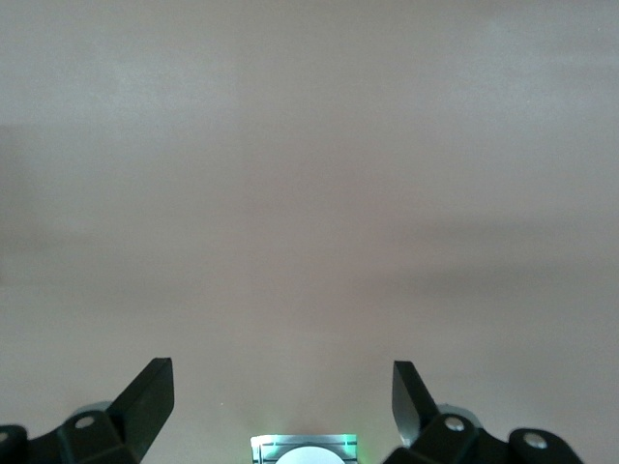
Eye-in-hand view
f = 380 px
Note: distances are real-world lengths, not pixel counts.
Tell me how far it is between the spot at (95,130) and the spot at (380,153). 43.2 centimetres
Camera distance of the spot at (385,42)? 52.8 centimetres
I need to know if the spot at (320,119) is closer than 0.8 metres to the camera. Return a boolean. true
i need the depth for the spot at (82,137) 56.2 centimetres
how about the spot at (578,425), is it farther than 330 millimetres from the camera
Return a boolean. true
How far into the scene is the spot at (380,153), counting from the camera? 56.5 centimetres
